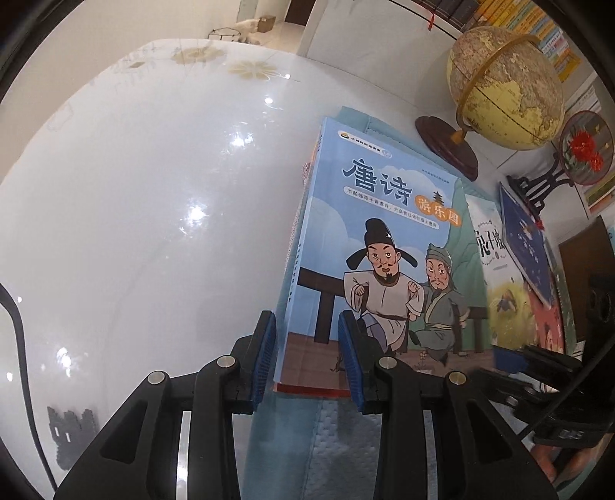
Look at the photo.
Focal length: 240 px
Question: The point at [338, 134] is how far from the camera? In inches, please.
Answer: 7.3 inches

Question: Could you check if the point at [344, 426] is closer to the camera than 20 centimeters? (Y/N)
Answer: Y

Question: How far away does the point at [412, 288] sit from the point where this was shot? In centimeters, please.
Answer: 15.1 centimeters

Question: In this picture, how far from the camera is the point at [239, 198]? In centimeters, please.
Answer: 16.1 centimeters

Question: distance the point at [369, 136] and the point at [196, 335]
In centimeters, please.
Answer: 21.9 centimeters

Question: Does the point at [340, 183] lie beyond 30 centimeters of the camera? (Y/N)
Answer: N

